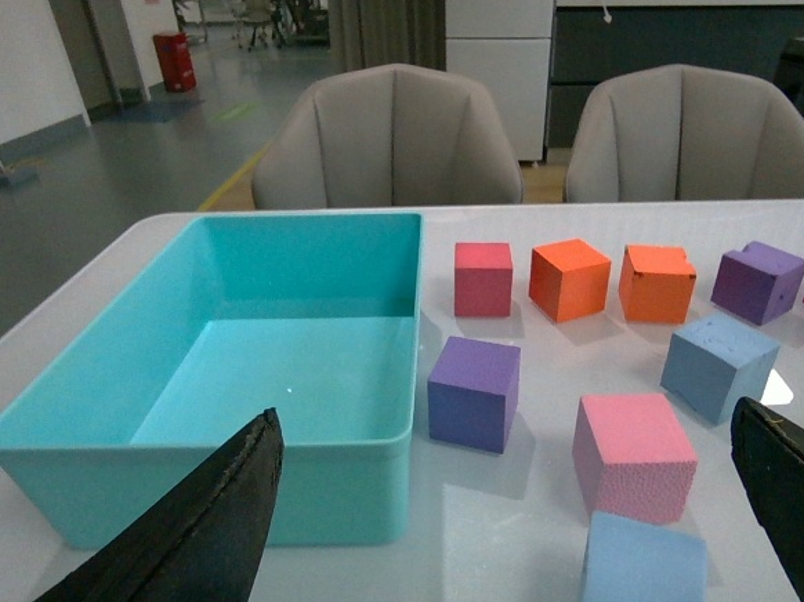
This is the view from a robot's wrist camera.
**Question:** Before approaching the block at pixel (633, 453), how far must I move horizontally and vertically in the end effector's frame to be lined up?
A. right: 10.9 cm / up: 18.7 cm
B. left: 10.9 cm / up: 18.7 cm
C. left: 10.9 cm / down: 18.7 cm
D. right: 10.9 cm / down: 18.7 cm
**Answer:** D. right: 10.9 cm / down: 18.7 cm

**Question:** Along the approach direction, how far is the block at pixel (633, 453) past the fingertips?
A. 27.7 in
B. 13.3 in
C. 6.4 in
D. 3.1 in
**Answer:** C. 6.4 in

